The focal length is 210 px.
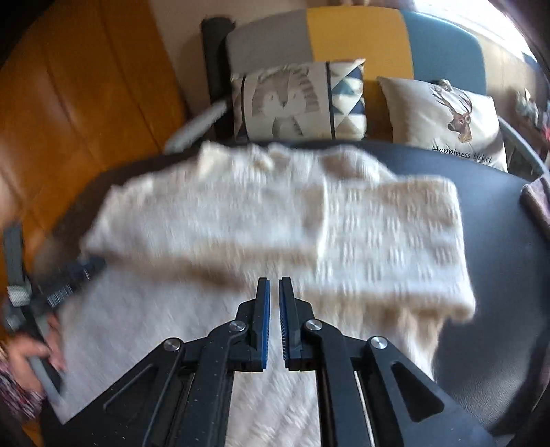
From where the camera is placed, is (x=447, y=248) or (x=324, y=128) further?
(x=324, y=128)

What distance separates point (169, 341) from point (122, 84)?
126.1 cm

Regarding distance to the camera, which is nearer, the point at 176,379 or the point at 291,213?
the point at 176,379

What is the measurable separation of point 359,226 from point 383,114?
0.66m

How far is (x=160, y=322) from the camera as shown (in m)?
0.15

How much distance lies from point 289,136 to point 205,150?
18.84 inches

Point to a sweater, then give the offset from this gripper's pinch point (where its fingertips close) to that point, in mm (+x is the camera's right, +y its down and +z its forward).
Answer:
(378, 241), offset (80, -28, 18)

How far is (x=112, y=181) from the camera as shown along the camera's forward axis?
19.22 inches

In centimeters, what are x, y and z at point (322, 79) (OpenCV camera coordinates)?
(16.4, -49.5, 54.9)

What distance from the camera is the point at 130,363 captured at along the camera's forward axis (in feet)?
0.41

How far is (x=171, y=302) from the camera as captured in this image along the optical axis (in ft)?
0.54

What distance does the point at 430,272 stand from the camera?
12.0 cm

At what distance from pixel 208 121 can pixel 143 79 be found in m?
0.69

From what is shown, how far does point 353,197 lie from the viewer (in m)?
0.18

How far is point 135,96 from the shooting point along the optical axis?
0.79 m

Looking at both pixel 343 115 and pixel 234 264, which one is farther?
pixel 343 115

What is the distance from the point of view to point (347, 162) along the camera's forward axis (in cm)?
20.6

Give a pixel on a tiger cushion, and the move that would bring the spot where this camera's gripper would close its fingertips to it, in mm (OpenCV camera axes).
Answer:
(296, 100), offset (79, -475, 482)

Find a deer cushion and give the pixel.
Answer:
(447, 120)

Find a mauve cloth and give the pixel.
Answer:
[536,203]

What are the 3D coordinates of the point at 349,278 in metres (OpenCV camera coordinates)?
(0.050, 0.031, 0.127)
